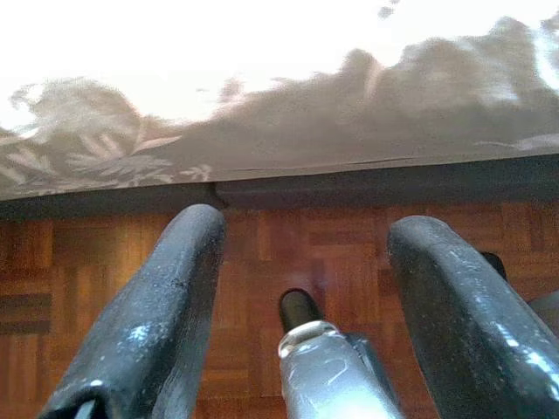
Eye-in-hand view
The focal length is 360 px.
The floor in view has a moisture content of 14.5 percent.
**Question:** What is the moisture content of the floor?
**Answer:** The floor's moisture content is 14.5 percent.

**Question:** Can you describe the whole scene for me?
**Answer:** Two dark gripper fingers reach in from the bottom of the photo, with a silvery part with a black tip between them. Beyond them is a pale fabric-covered surface with a leafy pattern, brightly lit along the top. A reddish-brown floor of small wooden pieces shows underneath.

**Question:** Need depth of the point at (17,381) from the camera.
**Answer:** 728 millimeters

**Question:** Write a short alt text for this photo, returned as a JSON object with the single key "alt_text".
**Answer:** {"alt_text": "View between two dark gripper fingers of a patterned fabric surface above a parquet floor"}

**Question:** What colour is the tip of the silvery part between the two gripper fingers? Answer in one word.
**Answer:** Black

